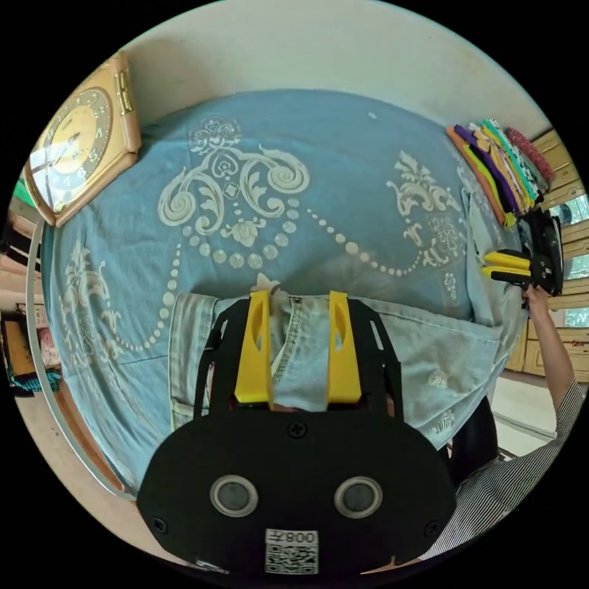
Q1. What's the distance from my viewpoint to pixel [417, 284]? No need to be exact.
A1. I'd estimate 23 centimetres.

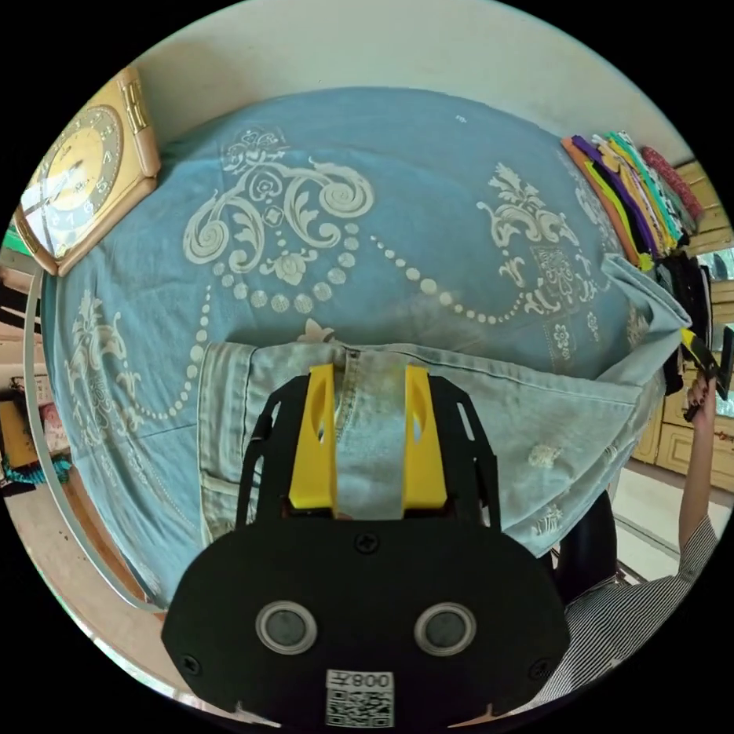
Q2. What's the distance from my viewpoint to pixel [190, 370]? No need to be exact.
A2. I'd estimate 19 centimetres.

